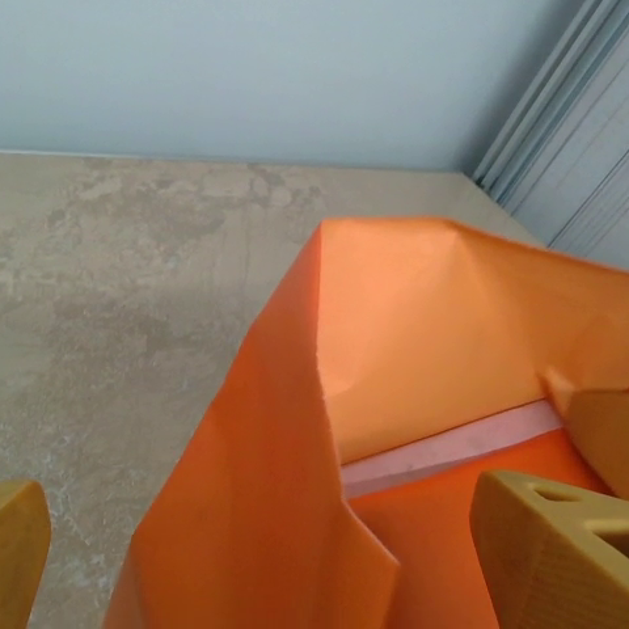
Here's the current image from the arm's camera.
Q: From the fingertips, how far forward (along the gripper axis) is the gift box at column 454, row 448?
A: That'd be 4.6 centimeters.
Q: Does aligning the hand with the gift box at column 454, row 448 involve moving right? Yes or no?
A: Yes
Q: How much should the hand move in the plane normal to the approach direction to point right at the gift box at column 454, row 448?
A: It's 5.7 centimeters right and 2.8 centimeters down in the gripper's frame.
